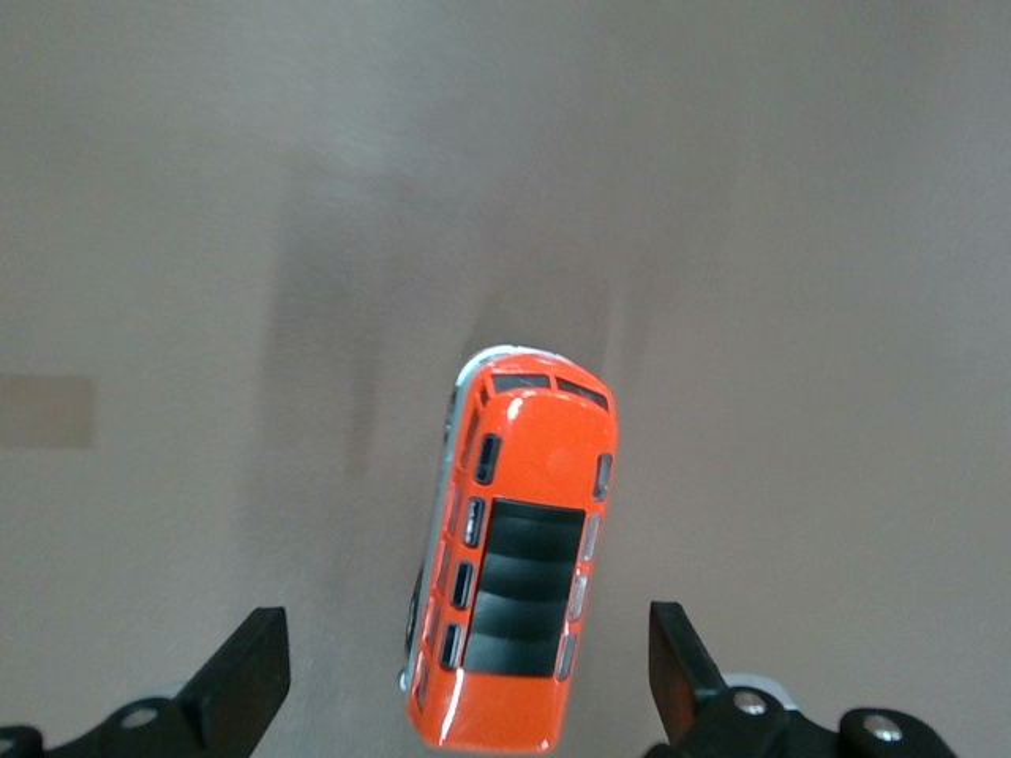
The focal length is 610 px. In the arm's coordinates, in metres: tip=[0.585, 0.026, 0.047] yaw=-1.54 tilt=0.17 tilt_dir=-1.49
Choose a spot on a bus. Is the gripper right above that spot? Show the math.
Bus: at (515, 561)
Going straight down, the gripper lands at: (470, 609)
Gap right in the image ~ 0.013 m
Gap up in the image ~ 0.013 m
Image right, in the arm's axes = (cos(yaw), sin(yaw)) = (cos(-1.54), sin(-1.54)) = (0.031, -1.000)
Image up, in the arm's axes = (-sin(yaw), cos(yaw)) = (1.000, 0.031)
Move = gap right * image right + gap up * image up = 0.013 * (0.031, -1.000) + 0.013 * (1.000, 0.031) = (0.013, -0.013) m
New position = tip + move = (0.585, 0.026) + (0.013, -0.013) = (0.598, 0.013) m
Length of the move = sqrt(0.013**2 + (-0.013)**2) = 0.018 m
Lined up (within 0.02 m)? 0.018 < 0.02, so yes
